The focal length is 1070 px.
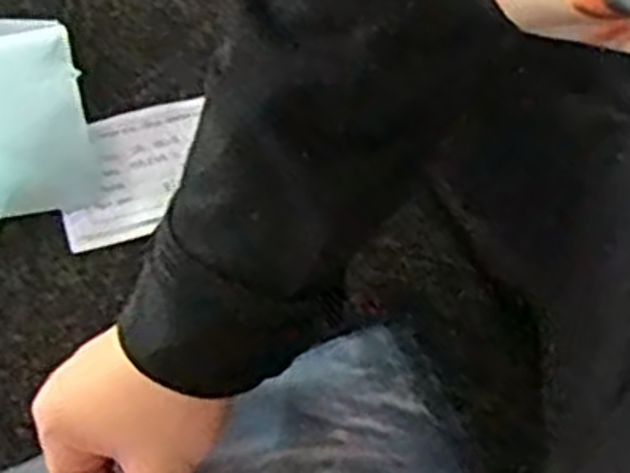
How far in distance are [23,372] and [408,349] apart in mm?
161

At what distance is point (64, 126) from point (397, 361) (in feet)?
0.63

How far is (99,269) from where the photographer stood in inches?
18.22

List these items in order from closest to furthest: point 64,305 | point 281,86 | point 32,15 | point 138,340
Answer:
point 281,86 < point 138,340 < point 64,305 < point 32,15

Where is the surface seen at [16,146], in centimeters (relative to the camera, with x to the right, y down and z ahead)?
(-13.8, -4.1, 48.6)

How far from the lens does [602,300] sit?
0.34 meters

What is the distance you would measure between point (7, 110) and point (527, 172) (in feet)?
0.89

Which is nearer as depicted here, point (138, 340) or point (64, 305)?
point (138, 340)

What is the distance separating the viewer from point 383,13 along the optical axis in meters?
0.30

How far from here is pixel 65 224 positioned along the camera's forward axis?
0.47 meters

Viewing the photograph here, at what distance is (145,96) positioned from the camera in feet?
1.69

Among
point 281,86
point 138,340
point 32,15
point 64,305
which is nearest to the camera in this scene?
point 281,86

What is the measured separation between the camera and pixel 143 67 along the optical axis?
1.714ft

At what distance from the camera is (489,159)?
0.33 m

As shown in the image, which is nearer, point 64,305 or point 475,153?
point 475,153

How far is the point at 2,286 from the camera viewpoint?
0.46m

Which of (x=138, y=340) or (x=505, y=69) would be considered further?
(x=138, y=340)

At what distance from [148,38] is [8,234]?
12.8 centimetres

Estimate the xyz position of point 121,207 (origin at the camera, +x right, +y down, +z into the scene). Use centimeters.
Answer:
(-8.8, -1.3, 48.1)

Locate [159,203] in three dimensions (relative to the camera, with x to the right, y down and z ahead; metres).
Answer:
(-0.071, -0.015, 0.486)

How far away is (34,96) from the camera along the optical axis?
50.4 centimetres

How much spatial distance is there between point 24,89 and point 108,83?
40 mm

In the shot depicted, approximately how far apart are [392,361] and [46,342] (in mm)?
146
